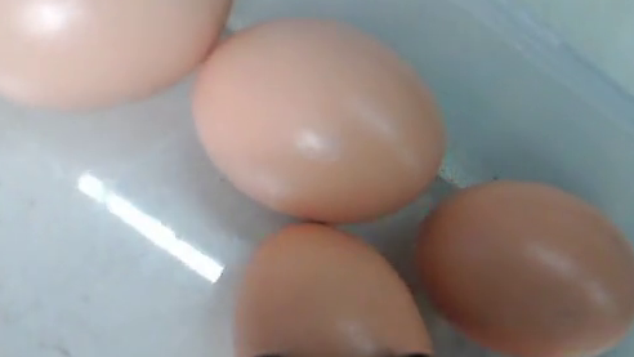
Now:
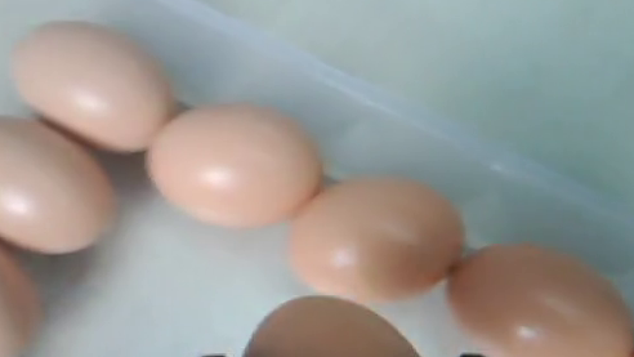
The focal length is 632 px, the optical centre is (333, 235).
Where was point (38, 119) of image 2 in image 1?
out of view
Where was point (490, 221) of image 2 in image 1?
[286, 17]
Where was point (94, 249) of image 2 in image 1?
out of view
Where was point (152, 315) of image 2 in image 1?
out of view
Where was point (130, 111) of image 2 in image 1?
out of view
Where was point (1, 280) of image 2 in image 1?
out of view
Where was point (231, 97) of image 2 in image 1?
out of view
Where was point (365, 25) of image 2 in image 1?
out of view
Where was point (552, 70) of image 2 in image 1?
out of view
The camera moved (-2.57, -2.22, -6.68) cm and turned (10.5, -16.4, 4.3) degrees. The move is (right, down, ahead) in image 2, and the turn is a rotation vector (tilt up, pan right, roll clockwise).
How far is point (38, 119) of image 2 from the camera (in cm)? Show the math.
Match in image 1: out of view, so can't triangulate
Depth by eye ≈ 21.9 cm
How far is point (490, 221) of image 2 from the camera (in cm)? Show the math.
Match in image 1: (286, 17)
Lens distortion: small
Without the rotation = (286, 17) rotated by (-10.5, 16.4, -4.3) degrees = (456, 136)
Parallax in y = 136 - 221 = -85 px
Pixels from centre = 136 - 235 = -99 px
Depth = (focal length * move down - pixels from centre * move ahead) / parallax = (632 * (-2.22) - (-99) * (-6.68)) / (-85) = (-1403.04 - 661.32) / (-85) = -2064.36 / (-85) = 24.3 cm
